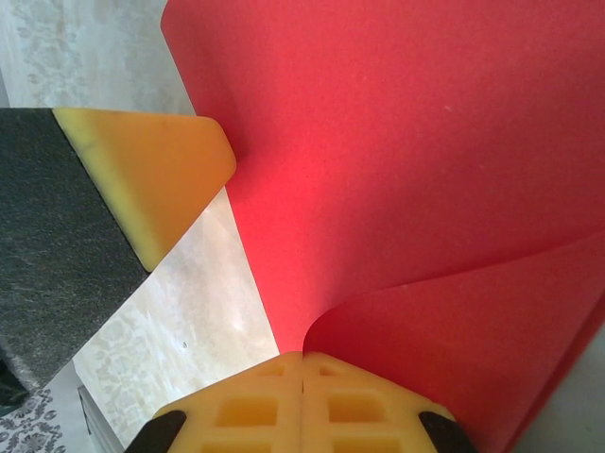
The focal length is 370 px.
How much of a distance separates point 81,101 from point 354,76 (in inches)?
8.06

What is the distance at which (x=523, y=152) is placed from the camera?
5.4cm

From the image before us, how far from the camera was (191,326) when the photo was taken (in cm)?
16.1

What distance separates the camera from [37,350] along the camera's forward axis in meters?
0.061

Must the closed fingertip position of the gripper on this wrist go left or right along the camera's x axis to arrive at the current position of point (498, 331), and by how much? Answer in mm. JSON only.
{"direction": "right", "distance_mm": 31}

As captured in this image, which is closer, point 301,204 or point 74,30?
point 301,204

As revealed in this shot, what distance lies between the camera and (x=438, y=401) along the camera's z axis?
71mm

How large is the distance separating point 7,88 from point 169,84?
43.9 cm

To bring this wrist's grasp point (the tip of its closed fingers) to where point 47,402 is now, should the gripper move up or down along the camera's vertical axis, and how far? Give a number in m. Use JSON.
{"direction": "down", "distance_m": 0.211}

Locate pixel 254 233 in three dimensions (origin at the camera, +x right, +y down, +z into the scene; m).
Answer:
(-0.014, 0.001, 0.108)

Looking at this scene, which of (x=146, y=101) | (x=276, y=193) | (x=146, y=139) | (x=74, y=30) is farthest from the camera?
(x=74, y=30)

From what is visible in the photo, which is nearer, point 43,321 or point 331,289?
point 43,321

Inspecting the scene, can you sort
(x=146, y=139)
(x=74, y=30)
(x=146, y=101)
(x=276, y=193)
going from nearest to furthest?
(x=146, y=139) → (x=276, y=193) → (x=146, y=101) → (x=74, y=30)

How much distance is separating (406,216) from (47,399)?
64.3 centimetres

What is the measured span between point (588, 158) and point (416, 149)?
0.025m

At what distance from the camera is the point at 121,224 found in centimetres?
6.5

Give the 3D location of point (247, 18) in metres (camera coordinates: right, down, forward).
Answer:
(-0.014, -0.052, 0.090)

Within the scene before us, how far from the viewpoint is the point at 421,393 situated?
0.072 metres

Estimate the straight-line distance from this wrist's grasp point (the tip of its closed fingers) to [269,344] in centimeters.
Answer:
2.5

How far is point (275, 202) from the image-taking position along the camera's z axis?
0.320 feet

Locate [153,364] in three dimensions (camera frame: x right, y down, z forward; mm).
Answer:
(-88, 79, 217)

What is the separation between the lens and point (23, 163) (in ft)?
0.183

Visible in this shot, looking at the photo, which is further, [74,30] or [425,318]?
[74,30]

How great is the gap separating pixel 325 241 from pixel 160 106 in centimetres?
9.3

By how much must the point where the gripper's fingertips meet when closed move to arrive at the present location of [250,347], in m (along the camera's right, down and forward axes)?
(-0.019, 0.004, 0.032)

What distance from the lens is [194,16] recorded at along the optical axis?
10.7 centimetres
